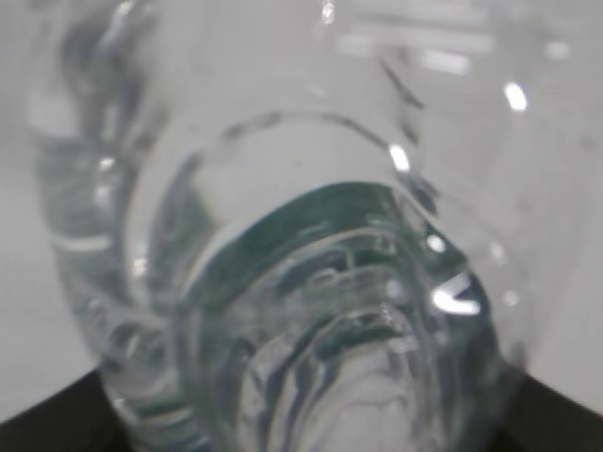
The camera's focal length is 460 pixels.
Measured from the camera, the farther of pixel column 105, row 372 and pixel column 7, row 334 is pixel column 7, row 334.
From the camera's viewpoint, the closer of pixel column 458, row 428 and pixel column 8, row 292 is pixel column 458, row 428.
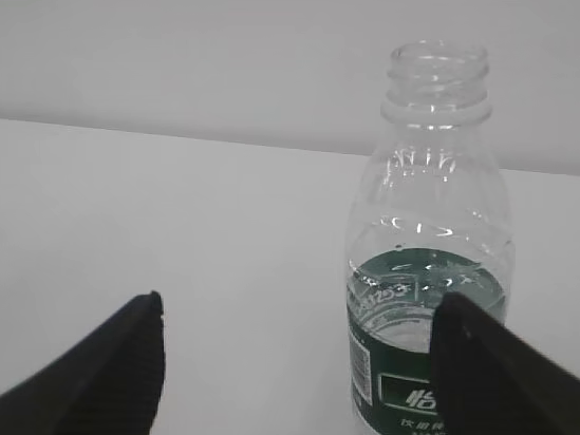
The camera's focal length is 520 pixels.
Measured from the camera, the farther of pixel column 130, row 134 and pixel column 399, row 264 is pixel column 130, row 134.
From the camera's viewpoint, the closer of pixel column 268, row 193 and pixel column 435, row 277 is pixel column 435, row 277.
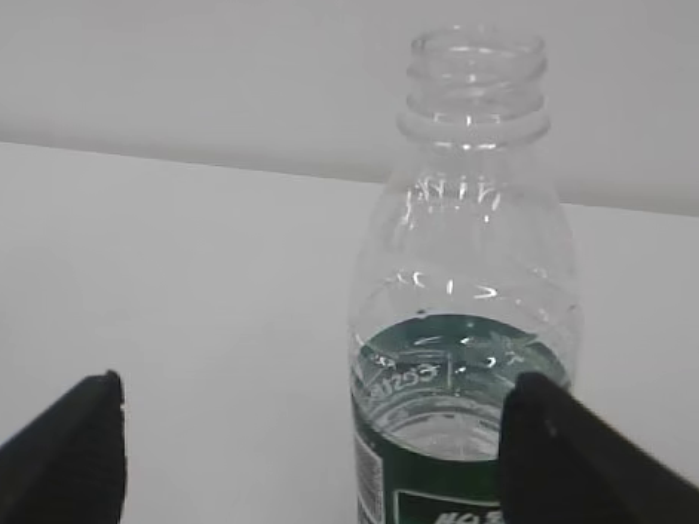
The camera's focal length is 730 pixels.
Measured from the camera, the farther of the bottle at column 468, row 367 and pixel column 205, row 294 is pixel column 205, row 294.
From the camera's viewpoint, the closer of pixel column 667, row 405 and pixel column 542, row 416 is pixel column 542, row 416.
